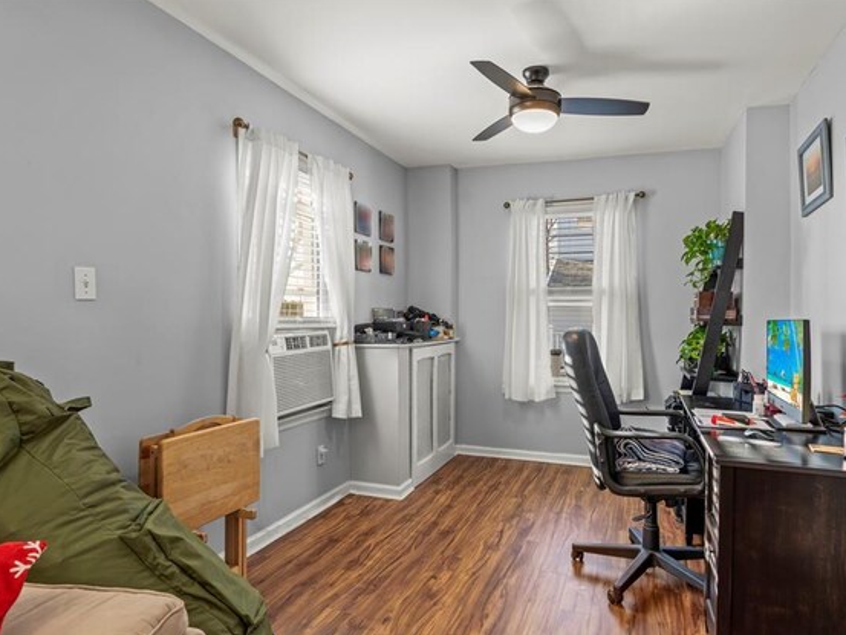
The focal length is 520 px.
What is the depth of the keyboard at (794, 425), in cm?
207.4
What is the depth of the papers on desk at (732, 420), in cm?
222.8
